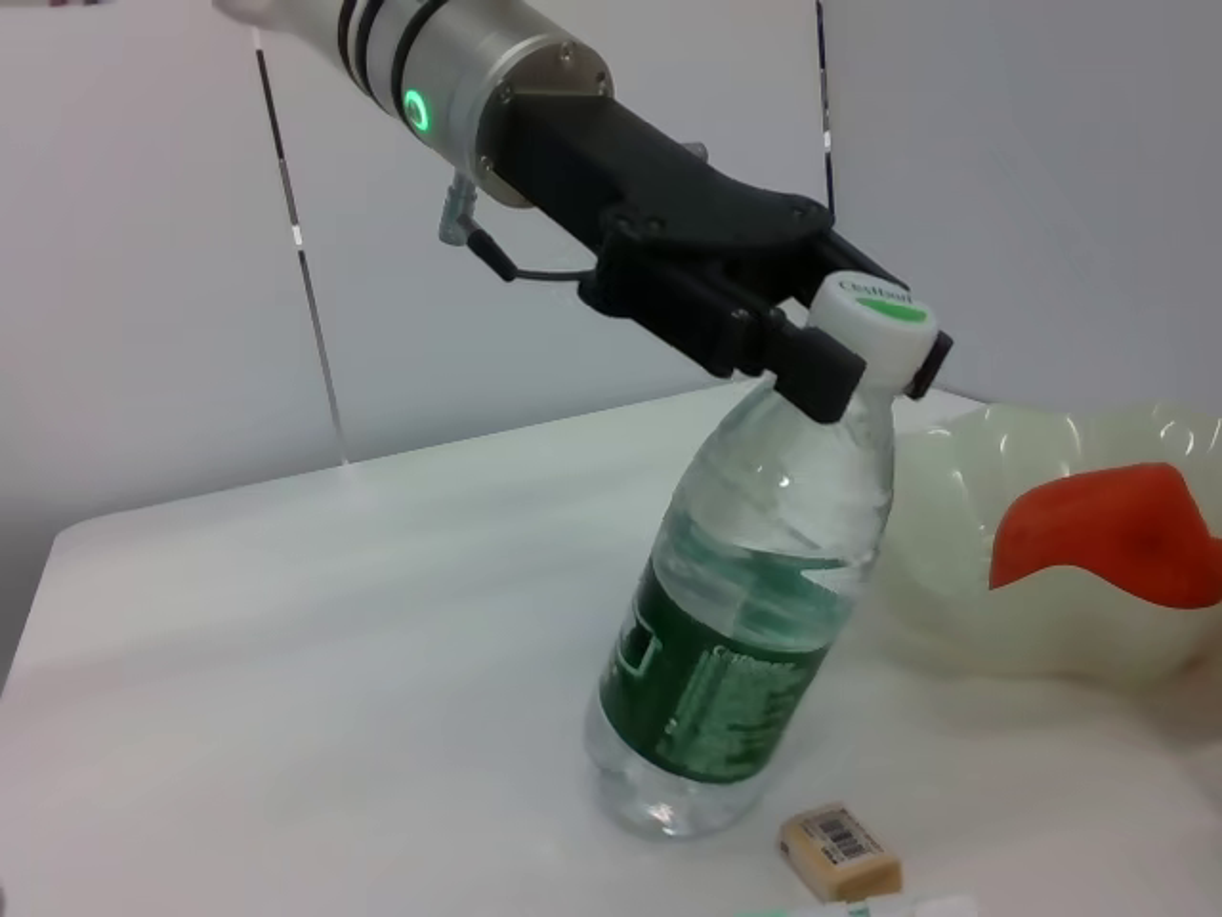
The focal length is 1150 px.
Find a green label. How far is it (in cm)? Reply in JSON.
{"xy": [701, 702], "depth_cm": 33.3}
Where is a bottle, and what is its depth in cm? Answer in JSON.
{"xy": [770, 535], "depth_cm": 31.1}
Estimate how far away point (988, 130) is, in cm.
72.8
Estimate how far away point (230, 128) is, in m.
0.779
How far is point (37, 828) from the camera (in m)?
0.418
